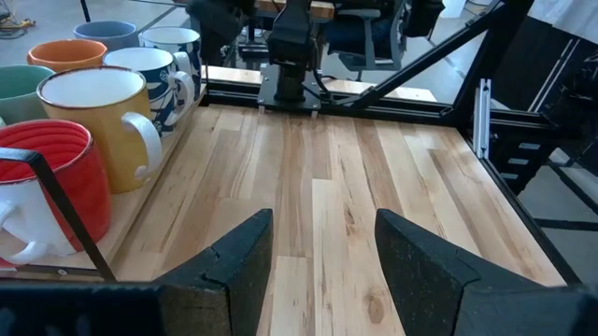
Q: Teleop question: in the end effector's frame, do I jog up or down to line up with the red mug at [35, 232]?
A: Down.
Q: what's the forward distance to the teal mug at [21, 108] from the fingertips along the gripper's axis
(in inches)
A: 8 inches.
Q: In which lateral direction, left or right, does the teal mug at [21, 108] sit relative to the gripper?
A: Left.
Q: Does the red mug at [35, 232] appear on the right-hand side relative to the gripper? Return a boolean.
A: False
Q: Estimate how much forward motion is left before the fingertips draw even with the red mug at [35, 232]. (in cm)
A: 11 centimetres.
